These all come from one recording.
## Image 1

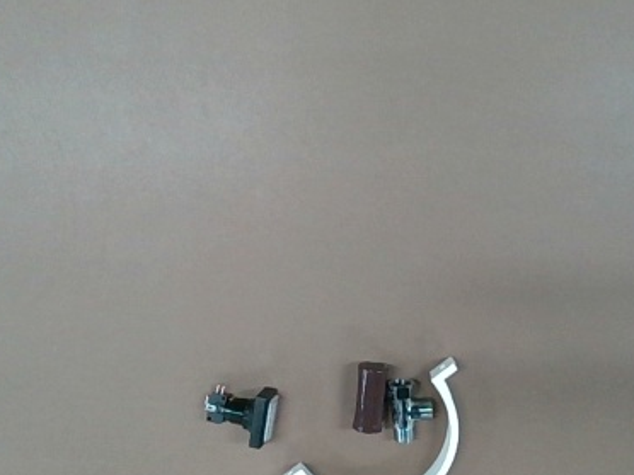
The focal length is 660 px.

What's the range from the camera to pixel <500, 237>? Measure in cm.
59.6
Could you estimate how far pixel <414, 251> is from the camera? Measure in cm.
59.9
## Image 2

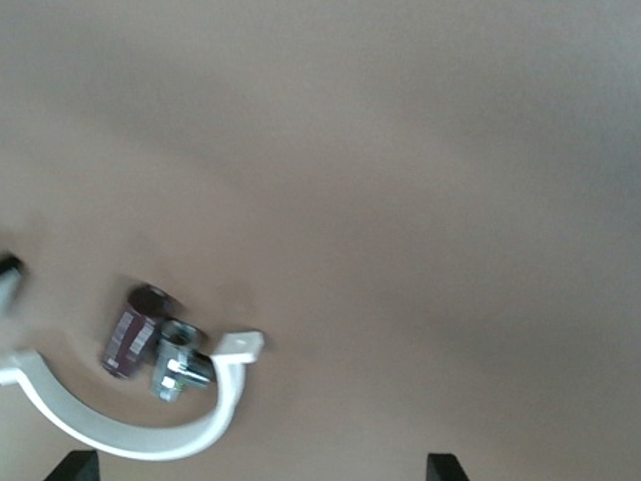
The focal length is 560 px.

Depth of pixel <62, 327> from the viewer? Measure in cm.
37.7
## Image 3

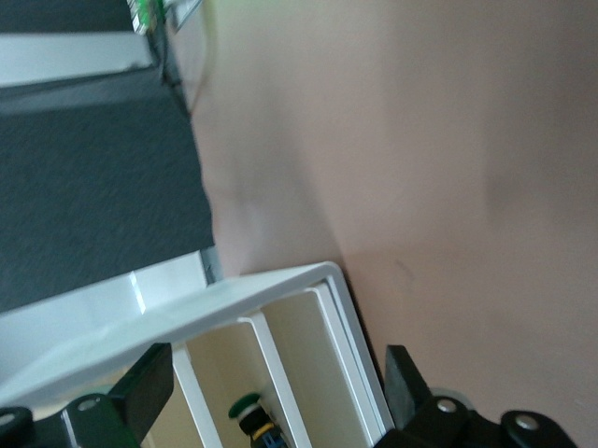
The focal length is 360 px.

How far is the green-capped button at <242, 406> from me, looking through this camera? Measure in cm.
38.8
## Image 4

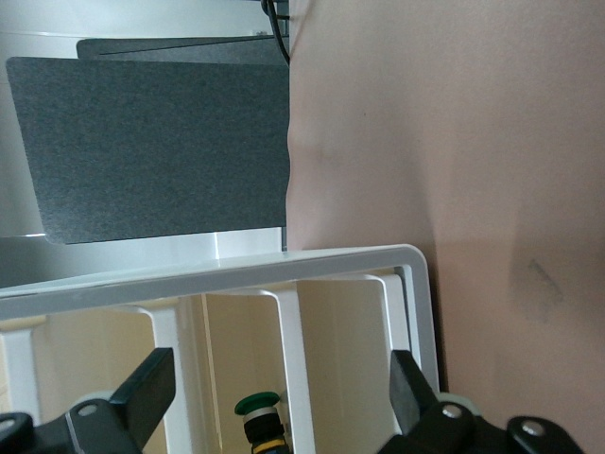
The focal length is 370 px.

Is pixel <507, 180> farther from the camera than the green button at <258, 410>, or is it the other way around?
green button at <258, 410>
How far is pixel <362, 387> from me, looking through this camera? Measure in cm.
24.1
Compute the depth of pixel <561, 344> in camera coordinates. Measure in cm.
14.4
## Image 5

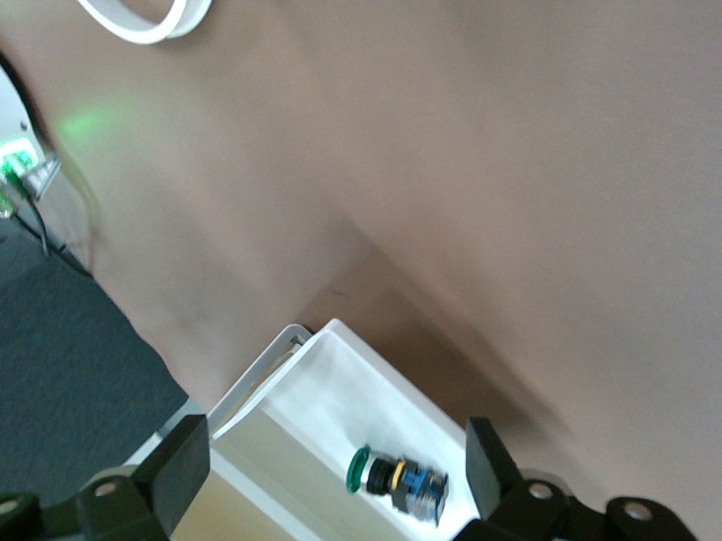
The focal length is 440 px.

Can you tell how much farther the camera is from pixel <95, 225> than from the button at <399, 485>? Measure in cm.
20.9
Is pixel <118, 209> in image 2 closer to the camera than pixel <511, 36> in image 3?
No.
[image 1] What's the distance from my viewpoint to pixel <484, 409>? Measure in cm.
60.7
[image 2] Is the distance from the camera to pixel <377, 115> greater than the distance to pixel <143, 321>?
No.
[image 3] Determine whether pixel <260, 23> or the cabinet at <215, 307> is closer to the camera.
cabinet at <215, 307>
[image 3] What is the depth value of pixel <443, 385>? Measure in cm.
26.4
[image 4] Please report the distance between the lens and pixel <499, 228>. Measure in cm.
17.1
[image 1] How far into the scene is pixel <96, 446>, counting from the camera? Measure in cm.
62.5
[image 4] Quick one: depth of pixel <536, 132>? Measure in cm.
14.8
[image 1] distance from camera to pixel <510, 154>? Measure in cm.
59.0
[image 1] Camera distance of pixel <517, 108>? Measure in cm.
58.7
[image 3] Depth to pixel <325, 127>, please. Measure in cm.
30.1
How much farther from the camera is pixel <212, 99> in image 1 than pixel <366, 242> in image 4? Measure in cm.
27.2
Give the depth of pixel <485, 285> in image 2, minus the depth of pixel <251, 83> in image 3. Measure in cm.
-7.4
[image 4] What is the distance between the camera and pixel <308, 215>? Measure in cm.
51.3
